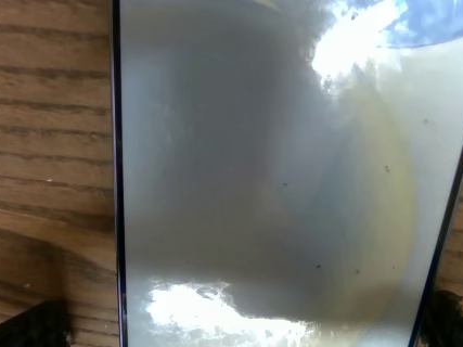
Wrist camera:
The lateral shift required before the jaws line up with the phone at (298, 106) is 14 millimeters to the right.
